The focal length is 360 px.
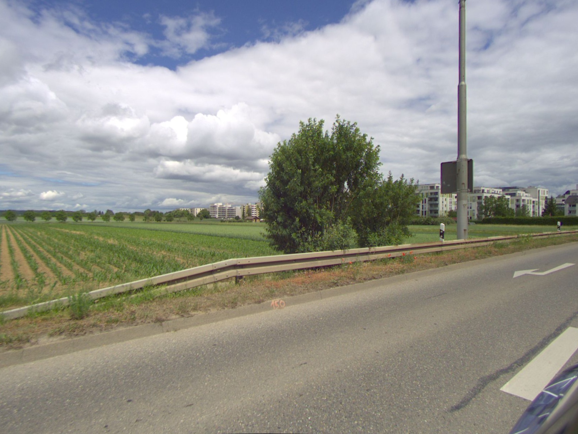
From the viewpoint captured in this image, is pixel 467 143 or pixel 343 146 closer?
pixel 343 146

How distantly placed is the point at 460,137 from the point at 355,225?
259 inches

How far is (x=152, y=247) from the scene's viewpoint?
27.9 m

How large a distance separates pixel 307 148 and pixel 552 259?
33.3 ft

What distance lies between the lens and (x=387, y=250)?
32.0 feet

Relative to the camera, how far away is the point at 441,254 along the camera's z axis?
11.2m

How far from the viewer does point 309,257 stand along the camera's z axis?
25.2 feet

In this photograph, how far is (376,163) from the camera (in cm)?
874

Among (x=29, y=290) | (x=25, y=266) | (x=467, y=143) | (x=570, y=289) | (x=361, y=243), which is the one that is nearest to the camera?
(x=570, y=289)

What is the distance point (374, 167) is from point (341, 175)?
805mm

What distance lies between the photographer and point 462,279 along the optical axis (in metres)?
8.76

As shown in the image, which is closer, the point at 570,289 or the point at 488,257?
the point at 570,289

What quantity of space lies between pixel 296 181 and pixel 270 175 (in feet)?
2.19

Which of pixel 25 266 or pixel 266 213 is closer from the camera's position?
pixel 266 213

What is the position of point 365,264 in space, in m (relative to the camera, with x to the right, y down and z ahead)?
(1.86, 1.10, 8.85)

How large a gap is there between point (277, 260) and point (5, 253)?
26906mm

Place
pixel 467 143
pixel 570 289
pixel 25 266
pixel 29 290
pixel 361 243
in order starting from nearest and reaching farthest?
1. pixel 570 289
2. pixel 361 243
3. pixel 29 290
4. pixel 467 143
5. pixel 25 266

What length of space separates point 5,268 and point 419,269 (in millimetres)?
19571

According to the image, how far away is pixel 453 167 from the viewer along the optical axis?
1485 cm

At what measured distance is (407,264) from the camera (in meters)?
9.24

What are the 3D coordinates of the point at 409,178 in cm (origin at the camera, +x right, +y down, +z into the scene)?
(347, -107, 1055)

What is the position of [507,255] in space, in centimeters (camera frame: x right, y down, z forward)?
(774, 130, 1329)

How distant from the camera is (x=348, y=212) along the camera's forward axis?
1055 cm
